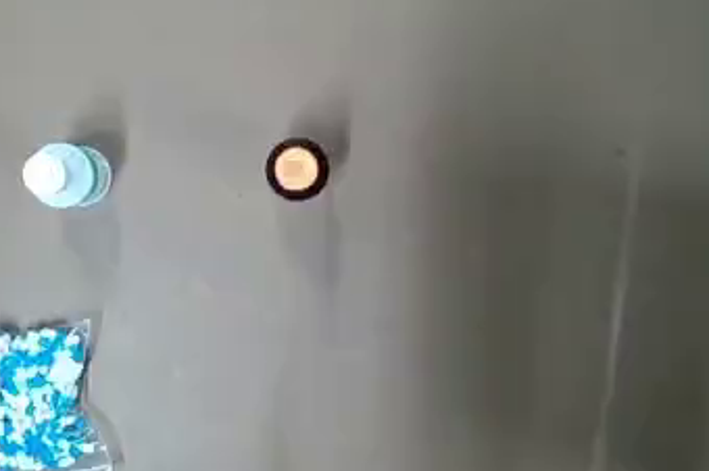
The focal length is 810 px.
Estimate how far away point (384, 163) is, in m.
0.638
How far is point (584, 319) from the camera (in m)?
0.647
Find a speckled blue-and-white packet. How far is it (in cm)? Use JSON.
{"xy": [46, 442], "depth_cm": 65.0}
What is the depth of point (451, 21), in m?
0.629
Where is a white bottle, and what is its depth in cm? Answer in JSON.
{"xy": [65, 176], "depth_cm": 55.1}
